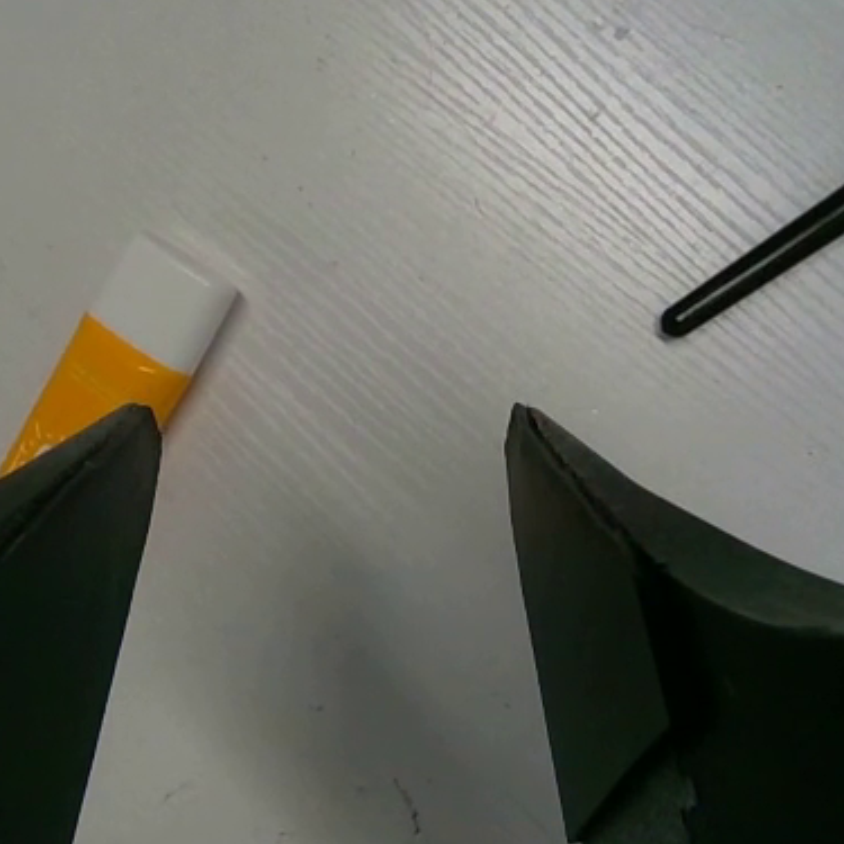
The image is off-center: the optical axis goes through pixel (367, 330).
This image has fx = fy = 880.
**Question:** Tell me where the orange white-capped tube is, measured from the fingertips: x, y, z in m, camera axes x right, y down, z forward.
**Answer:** (-0.055, -0.013, 0.087)

